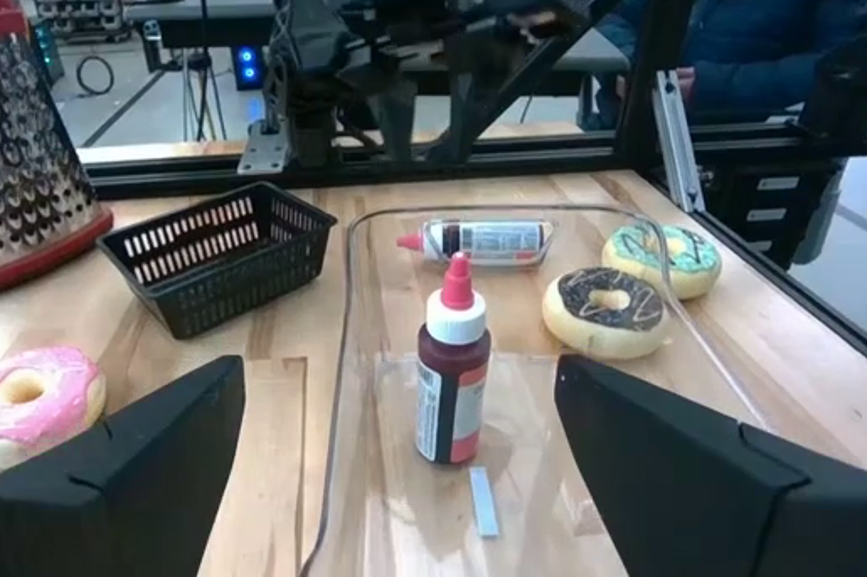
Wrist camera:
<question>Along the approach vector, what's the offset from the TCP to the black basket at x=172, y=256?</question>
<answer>33.8 cm</answer>
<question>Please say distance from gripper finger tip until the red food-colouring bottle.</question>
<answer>14.1 cm</answer>
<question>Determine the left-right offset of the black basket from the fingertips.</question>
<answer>16.4 cm to the left</answer>
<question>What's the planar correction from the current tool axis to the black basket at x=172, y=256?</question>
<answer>16.4 cm to the left / 8.3 cm down</answer>
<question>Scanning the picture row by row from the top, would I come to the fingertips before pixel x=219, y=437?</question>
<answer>yes</answer>
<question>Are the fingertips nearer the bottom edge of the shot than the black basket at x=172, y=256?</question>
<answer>yes</answer>
